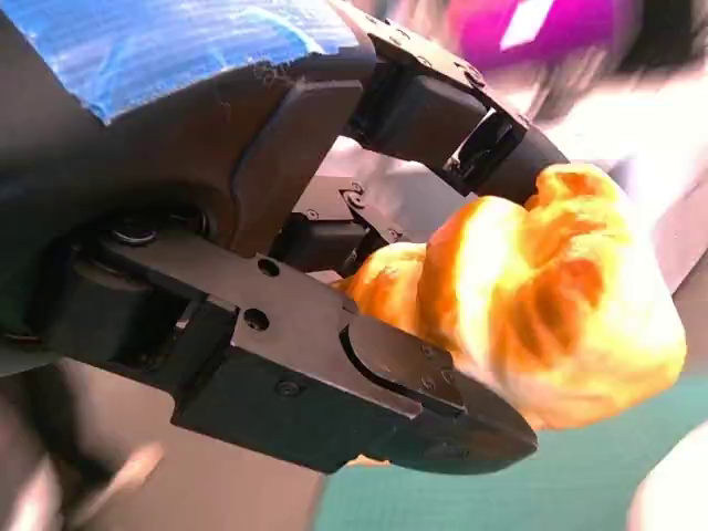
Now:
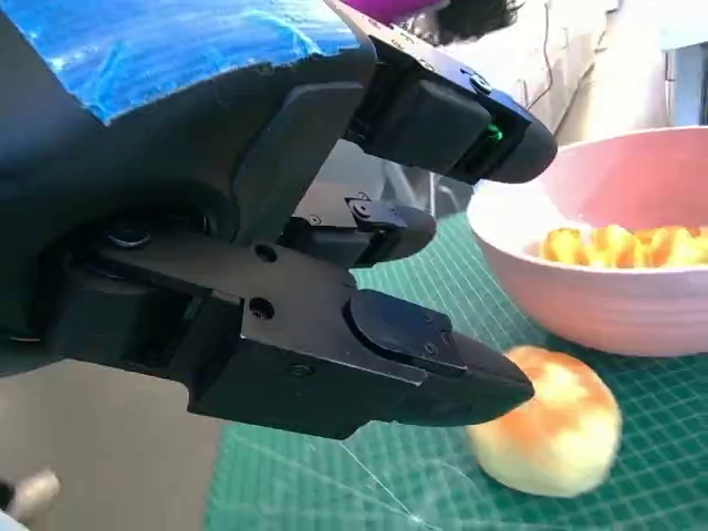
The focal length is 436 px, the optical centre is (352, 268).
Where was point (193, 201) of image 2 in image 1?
on the gripper
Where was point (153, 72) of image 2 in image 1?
moved
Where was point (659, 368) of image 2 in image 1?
out of view
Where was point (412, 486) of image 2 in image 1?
out of view
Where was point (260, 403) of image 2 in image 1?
on the gripper
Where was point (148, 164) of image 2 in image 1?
on the gripper
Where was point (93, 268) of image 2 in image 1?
on the gripper
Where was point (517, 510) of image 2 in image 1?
out of view
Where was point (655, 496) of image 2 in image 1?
out of view
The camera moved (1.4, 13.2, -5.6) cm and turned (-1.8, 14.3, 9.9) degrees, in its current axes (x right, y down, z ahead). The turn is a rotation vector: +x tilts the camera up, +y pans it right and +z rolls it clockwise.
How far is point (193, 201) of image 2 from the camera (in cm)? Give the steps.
Match in image 1: it moves with the camera, so can't triangulate
Depth by eye ≈ 6.4 cm
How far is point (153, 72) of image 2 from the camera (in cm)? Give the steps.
Match in image 1: it moved, so can't triangulate
Depth by eye ≈ 5.2 cm
